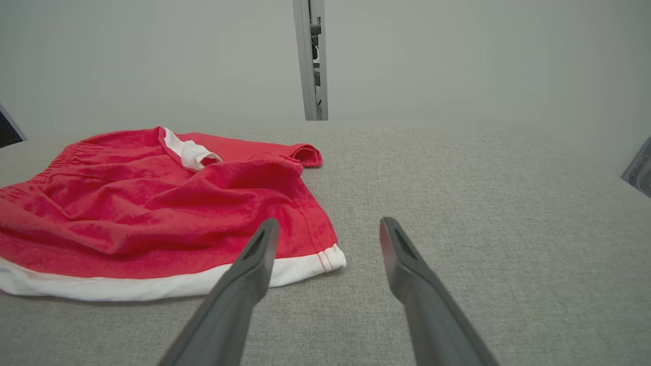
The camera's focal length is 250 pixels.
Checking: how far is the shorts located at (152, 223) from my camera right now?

Somewhere near 187 millimetres.

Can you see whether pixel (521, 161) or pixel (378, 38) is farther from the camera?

It's pixel (378, 38).

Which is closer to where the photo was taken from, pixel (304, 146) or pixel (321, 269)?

The closer one is pixel (321, 269).

